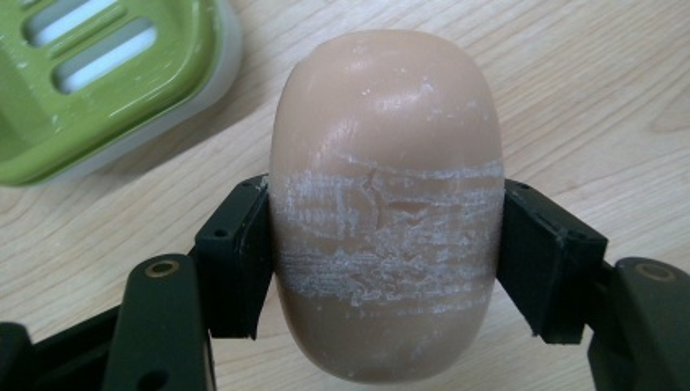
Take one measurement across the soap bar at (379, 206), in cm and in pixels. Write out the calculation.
True span ≈ 4.8 cm
Endpoints: (270, 206), (502, 206)
Span in the image = 502 − 270 = 232 px
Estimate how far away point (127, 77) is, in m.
0.121
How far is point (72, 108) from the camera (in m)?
0.122
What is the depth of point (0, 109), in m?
0.116
